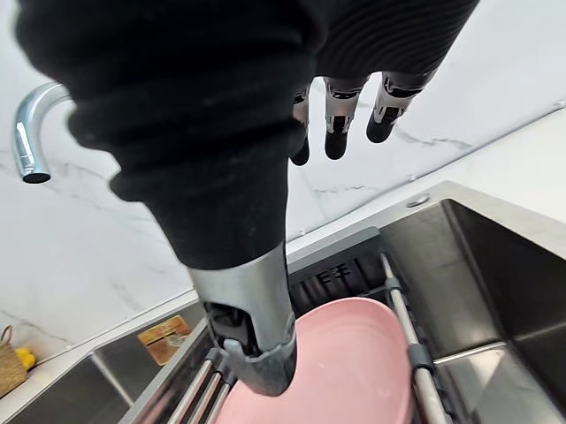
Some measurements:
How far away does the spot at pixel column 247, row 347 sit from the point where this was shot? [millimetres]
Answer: 71 mm.
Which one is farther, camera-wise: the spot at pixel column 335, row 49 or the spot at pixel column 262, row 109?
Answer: The spot at pixel column 335, row 49.
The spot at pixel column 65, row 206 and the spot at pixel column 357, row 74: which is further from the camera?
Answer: The spot at pixel column 65, row 206.
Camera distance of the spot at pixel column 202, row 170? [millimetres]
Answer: 47 mm.
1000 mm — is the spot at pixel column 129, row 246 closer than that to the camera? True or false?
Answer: True.
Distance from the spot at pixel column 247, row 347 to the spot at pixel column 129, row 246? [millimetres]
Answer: 586 mm.
